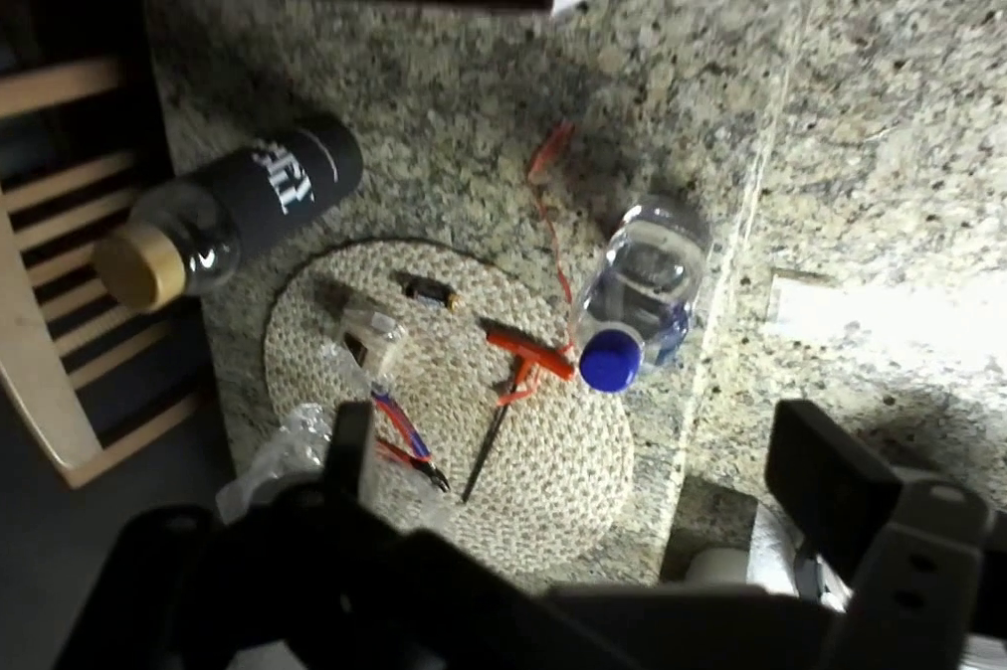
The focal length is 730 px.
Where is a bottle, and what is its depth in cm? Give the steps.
Pixel: (208, 222)
Endpoints: (206, 165), (251, 259)
Apparent size = √((251 − 206)² + (259 − 165)²) = 104 px
True size ≈ 6.6 cm
Depth = focal length × true size ÷ apparent size = 730 × 6.6 ÷ 104 = 46.3 cm
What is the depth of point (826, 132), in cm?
54.8
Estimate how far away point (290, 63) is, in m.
0.566
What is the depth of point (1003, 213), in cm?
52.8
